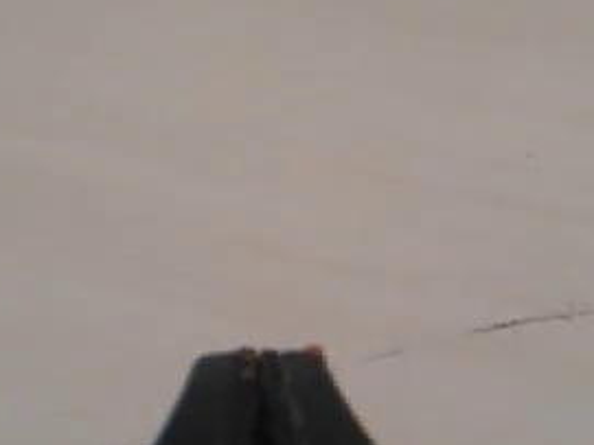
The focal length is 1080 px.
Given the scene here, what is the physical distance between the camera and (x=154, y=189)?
0.430 m

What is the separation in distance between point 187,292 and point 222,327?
21 millimetres

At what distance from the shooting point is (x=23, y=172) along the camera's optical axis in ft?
1.414

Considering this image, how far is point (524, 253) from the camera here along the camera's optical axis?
1.377ft

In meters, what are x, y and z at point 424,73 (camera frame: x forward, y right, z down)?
(0.520, 0.061, -0.072)

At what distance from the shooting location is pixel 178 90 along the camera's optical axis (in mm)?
489

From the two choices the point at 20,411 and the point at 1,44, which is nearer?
the point at 20,411

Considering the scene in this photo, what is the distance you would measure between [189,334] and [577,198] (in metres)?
0.178

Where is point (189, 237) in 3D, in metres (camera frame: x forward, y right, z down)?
(0.409, -0.041, 0.006)

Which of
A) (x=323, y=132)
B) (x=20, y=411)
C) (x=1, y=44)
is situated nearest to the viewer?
(x=20, y=411)

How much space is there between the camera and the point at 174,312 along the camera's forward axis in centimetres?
37.8

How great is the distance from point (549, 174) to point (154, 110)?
17.3 cm

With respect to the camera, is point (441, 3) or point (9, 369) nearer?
point (9, 369)

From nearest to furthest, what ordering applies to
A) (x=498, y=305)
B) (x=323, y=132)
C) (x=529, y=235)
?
(x=498, y=305)
(x=529, y=235)
(x=323, y=132)

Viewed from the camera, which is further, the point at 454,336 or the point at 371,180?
the point at 371,180

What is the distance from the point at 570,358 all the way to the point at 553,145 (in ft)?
0.430

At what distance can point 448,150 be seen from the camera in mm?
470

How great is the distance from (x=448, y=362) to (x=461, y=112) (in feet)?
0.522

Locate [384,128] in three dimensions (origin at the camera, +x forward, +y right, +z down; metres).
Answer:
(0.479, 0.039, -0.042)

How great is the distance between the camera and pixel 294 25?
548mm

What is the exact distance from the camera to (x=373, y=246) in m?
0.414

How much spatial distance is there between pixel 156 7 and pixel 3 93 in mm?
110

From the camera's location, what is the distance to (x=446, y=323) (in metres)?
0.386
